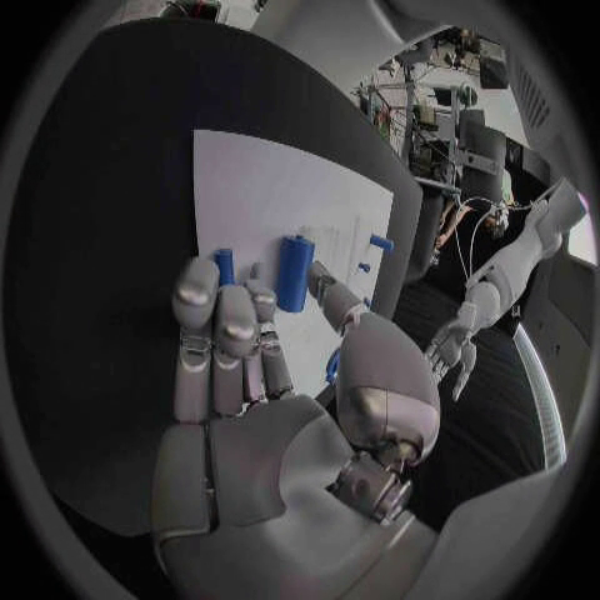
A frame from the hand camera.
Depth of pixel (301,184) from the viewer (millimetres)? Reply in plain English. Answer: 156 millimetres or so.
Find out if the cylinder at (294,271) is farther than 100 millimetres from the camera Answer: yep
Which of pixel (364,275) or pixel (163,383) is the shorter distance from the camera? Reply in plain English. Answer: It's pixel (163,383).
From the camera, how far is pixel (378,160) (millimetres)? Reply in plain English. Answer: About 238 millimetres from the camera.
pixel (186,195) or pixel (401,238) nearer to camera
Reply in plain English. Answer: Pixel (186,195) sits closer.
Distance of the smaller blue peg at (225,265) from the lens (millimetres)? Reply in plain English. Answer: Somewhere near 116 millimetres.
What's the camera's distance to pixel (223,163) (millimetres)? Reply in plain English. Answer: Roughly 103 millimetres.
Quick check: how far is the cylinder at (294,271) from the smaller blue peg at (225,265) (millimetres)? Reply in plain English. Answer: Looks like 70 millimetres.
